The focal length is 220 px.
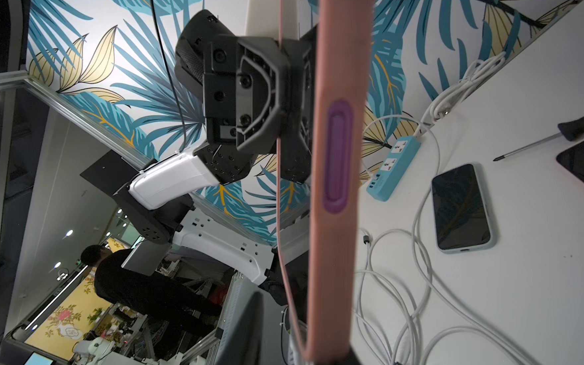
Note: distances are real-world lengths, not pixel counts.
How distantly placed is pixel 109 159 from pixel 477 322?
1052 millimetres

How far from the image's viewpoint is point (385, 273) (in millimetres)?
425

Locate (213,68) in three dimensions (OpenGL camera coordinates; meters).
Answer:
(-0.055, 0.074, -0.151)

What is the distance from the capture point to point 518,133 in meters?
0.368

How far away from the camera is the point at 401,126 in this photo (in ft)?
2.062

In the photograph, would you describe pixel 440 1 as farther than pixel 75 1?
No

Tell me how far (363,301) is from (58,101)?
0.970 m

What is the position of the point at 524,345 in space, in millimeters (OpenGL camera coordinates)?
(243, -158, -244)

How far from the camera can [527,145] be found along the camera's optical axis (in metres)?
0.344

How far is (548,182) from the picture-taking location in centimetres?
30.3

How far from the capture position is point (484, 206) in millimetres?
340

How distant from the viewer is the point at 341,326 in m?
0.059

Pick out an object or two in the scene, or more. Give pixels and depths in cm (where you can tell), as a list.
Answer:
- blue power strip (395, 167): 52.7 cm
- screwdriver (582, 123)
- light-cased phone (462, 208): 36.4 cm

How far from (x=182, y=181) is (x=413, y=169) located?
0.477 m

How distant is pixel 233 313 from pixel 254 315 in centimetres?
86.6

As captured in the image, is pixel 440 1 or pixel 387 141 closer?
pixel 440 1

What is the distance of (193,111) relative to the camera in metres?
0.643

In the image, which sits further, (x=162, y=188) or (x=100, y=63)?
(x=100, y=63)
